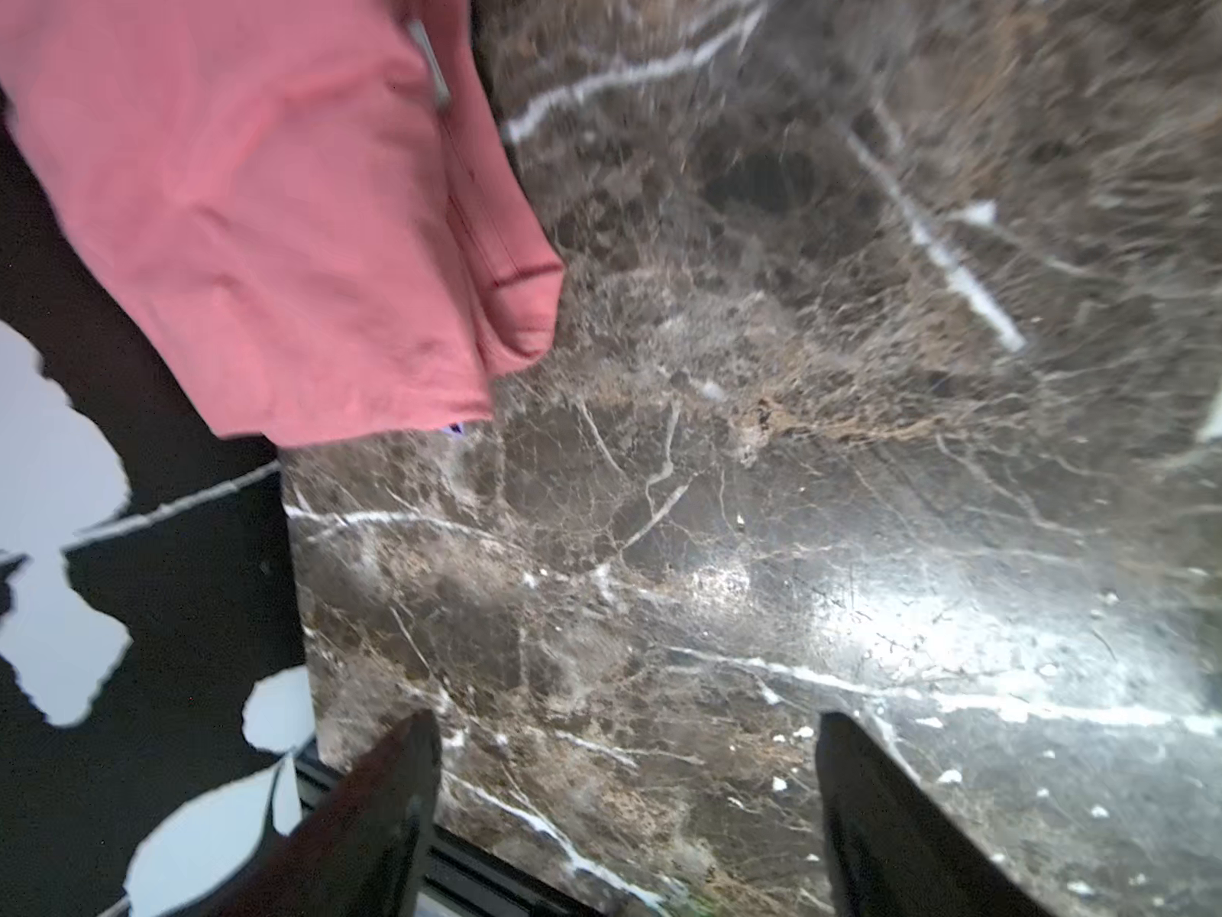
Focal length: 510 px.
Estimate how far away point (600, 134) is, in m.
0.199
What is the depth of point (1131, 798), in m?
0.177
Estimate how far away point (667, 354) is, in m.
0.208
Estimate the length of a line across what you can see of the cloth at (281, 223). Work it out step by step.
Physical span ≈ 20.7 cm
Opposite edges: (61, 223), (538, 223)
Apparent span = 538 - 61 = 477 px
